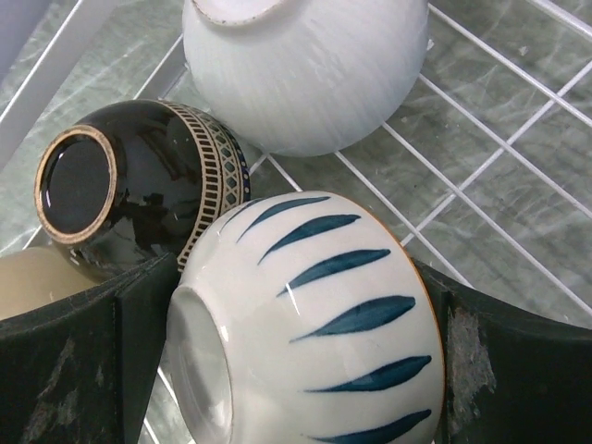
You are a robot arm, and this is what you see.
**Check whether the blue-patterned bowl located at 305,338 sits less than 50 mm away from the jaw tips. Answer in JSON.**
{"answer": false}

